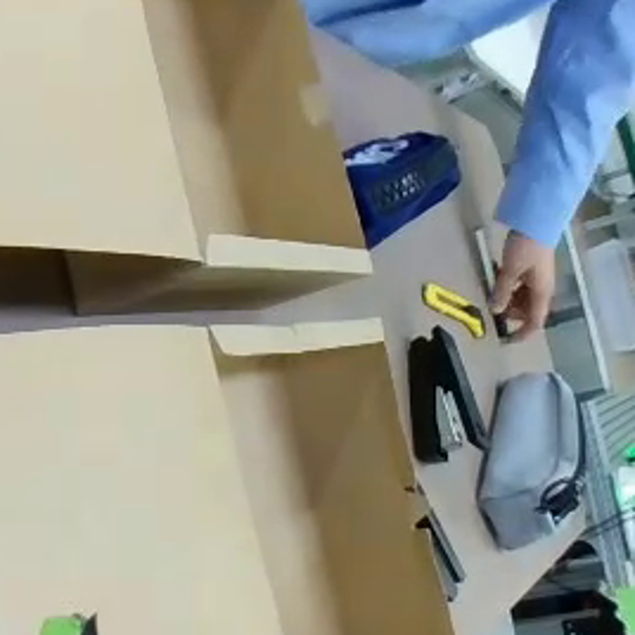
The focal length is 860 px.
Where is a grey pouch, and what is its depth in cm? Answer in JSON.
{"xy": [531, 472], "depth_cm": 84.1}
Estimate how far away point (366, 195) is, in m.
0.627
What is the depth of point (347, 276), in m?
0.505
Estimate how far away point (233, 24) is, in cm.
57.2
